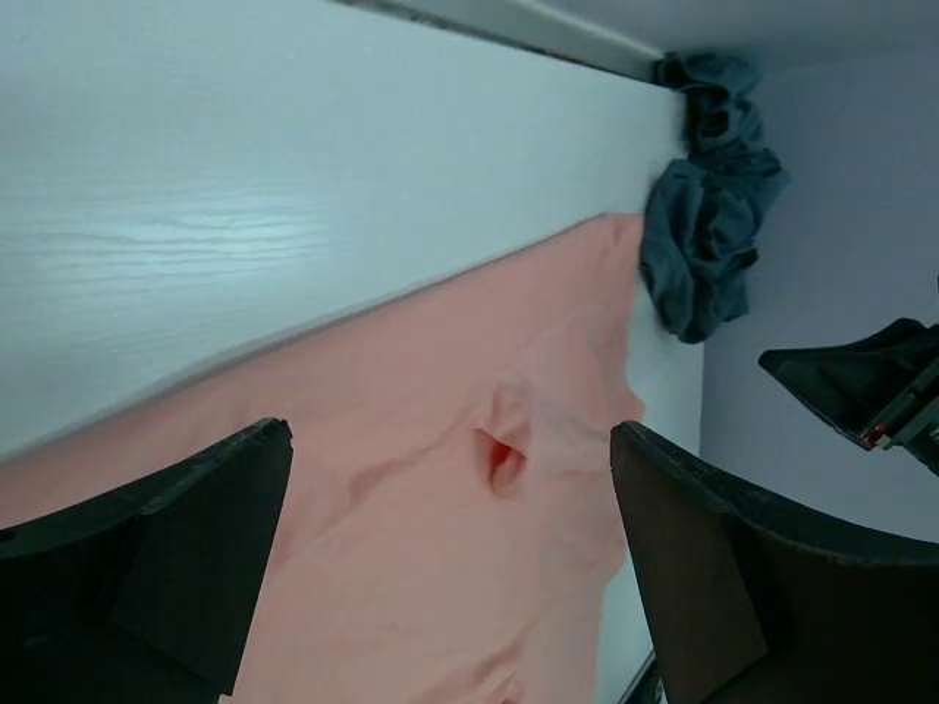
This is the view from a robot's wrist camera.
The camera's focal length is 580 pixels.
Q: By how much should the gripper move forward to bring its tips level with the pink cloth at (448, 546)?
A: approx. 0.070 metres
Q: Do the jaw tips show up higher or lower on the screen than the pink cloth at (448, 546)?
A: higher
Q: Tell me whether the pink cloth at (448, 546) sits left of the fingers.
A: yes
